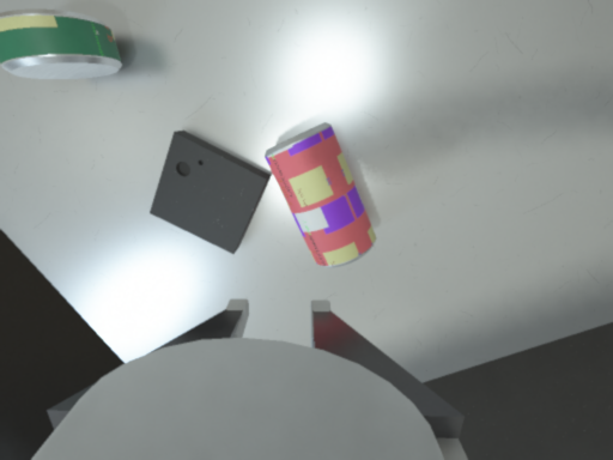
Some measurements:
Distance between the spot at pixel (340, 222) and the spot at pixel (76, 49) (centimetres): 24.7 cm
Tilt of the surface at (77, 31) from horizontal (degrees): 60 deg
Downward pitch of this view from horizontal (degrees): 68 deg
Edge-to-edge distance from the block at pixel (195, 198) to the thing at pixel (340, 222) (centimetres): 1.4 cm
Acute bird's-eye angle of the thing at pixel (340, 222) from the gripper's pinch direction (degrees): 65 deg
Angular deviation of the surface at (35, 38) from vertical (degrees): 68 deg
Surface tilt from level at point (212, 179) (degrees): 0 deg
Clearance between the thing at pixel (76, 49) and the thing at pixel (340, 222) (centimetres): 14.9 cm
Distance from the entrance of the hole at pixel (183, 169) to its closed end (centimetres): 0.7 cm
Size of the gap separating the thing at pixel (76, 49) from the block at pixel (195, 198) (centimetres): 6.8 cm
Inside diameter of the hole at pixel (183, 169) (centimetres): 1.5 cm
